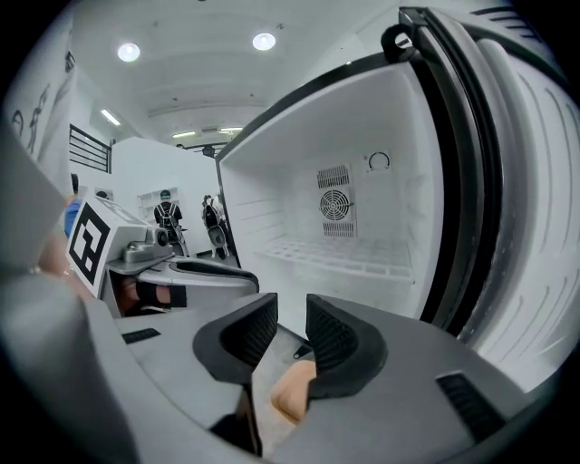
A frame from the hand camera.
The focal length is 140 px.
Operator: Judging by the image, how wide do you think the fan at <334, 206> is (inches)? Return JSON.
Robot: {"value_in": 3.1}
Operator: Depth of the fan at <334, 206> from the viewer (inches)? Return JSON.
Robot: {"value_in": 13.4}
